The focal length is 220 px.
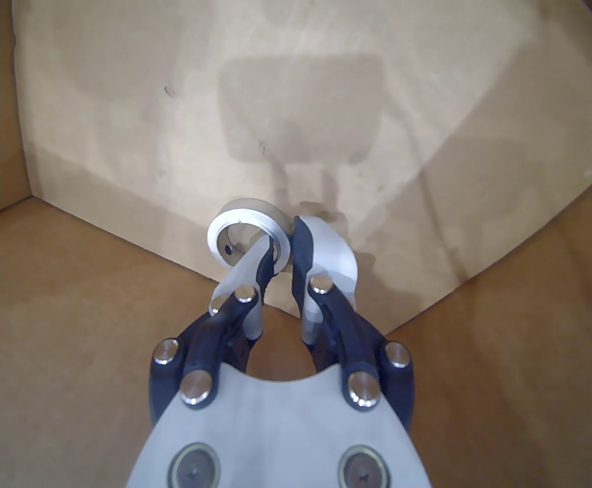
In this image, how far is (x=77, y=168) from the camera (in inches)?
4.91

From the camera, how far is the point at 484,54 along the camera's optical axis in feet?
0.234

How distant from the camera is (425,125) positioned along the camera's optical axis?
3.51 inches

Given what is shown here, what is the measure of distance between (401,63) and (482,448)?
17.2 cm

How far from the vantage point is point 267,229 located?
0.378ft

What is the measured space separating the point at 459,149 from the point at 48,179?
0.232m

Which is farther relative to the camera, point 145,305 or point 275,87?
point 145,305

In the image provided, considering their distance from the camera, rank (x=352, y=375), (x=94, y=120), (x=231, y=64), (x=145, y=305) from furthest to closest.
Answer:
(x=145, y=305) > (x=94, y=120) > (x=231, y=64) > (x=352, y=375)

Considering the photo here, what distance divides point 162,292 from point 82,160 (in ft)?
0.298

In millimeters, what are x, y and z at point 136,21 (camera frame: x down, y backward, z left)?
(-88, -81, 61)

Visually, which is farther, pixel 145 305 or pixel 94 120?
pixel 145 305

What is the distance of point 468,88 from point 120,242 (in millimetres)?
210

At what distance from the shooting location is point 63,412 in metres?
0.084

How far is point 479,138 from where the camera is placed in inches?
3.47

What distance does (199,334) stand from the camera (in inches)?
2.85

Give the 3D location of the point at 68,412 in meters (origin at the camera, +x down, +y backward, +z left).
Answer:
(0.076, -0.084, 0.093)

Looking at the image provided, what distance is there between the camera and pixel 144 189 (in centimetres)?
12.7
